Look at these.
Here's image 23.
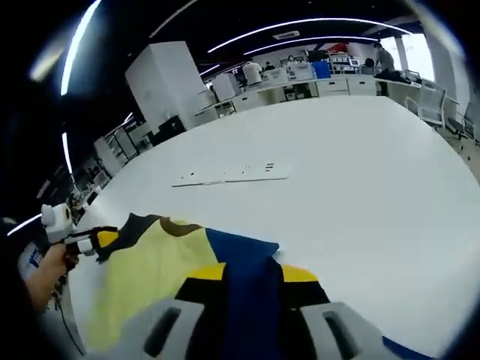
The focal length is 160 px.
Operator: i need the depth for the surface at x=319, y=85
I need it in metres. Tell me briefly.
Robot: I'd estimate 1.423 m.
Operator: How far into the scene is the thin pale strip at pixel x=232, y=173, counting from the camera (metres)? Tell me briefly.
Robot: Roughly 0.308 m.
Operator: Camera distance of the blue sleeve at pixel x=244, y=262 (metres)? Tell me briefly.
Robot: Close to 0.129 m.
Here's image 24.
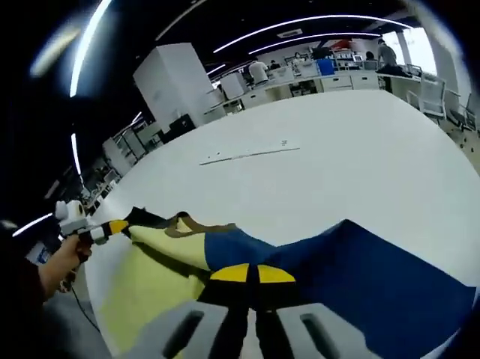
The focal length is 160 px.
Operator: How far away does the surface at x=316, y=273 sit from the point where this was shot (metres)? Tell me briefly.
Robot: The surface at x=316, y=273 sits about 0.120 m away.
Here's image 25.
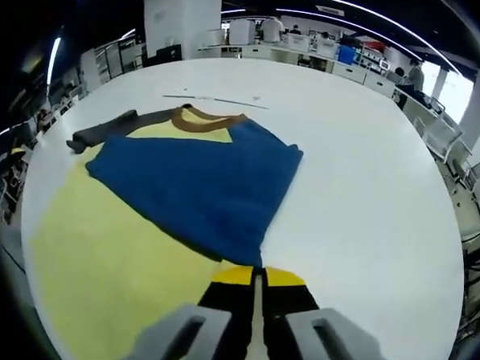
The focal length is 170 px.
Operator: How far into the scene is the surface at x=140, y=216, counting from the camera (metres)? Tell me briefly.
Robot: Looks like 0.142 m.
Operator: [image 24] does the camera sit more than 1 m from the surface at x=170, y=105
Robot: Yes.
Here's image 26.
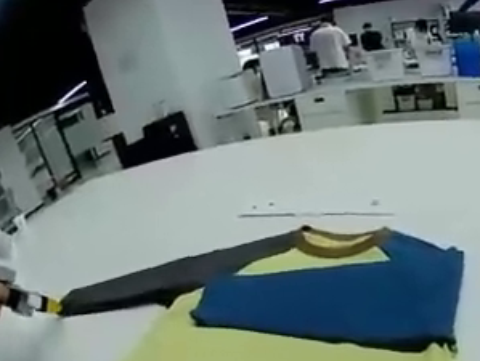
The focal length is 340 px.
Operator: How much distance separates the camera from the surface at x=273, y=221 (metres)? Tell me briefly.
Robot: Somewhere near 0.571 m.
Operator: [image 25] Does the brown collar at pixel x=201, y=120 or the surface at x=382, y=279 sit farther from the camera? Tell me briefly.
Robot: My answer is the brown collar at pixel x=201, y=120.
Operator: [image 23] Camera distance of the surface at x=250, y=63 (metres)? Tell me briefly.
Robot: It's about 3.147 m away.
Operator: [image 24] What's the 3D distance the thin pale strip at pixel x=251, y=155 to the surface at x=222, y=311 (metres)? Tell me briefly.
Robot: That's roughly 0.343 m.
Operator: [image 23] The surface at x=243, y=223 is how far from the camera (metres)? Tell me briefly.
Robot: I'd estimate 0.203 m.
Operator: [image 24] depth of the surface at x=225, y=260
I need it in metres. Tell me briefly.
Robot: It's 0.133 m away.
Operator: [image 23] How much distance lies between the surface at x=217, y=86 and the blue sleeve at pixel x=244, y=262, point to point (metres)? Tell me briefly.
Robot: They're about 2.390 m apart.
